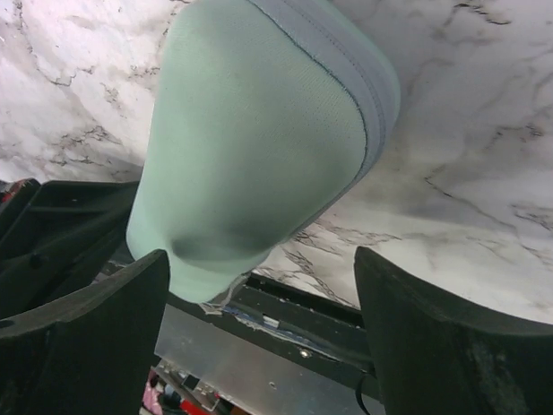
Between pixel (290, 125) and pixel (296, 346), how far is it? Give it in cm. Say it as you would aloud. Twenty-eight centimetres.
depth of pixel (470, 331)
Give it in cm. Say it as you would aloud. Six centimetres.
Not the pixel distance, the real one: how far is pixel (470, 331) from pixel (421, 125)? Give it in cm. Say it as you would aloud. Eight centimetres.
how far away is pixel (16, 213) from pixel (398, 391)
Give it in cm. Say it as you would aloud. Twenty-two centimetres.
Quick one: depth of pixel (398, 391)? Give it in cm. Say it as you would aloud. Ten centimetres.
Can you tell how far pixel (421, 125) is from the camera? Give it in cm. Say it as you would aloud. Twelve centimetres.
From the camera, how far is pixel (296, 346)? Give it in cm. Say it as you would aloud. Thirty-three centimetres.
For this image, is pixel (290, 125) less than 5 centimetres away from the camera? No.
